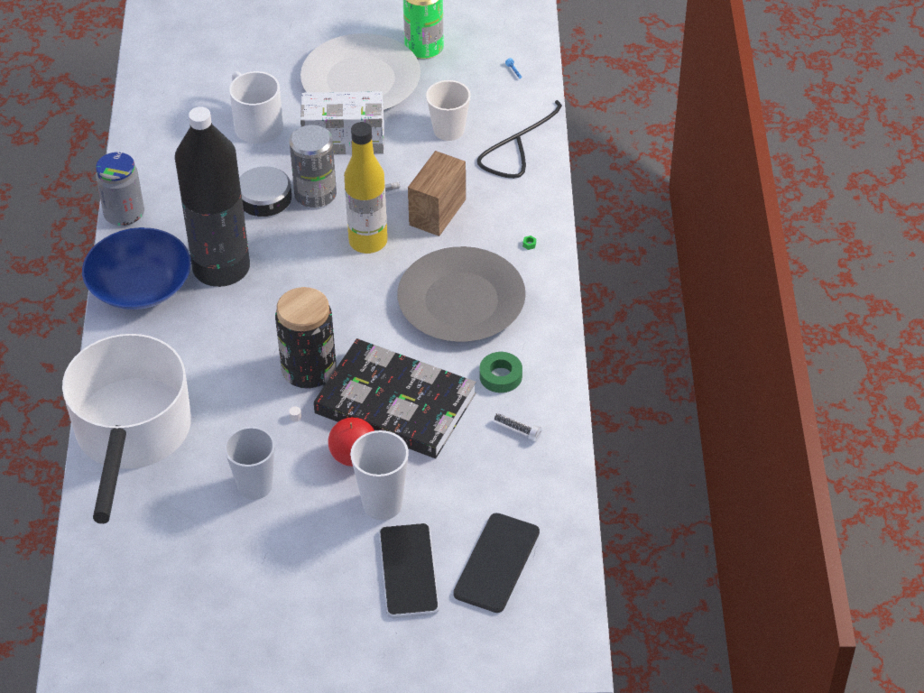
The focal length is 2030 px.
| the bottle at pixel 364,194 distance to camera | 10 ft. |
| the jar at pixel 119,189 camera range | 10 ft. |
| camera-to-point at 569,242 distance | 10 ft. |
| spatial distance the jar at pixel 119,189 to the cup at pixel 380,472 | 2 ft. |
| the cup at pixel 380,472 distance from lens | 9 ft. |
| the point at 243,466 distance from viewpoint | 9 ft. |
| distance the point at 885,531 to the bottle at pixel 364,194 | 4 ft. |
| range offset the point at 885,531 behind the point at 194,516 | 3 ft. |
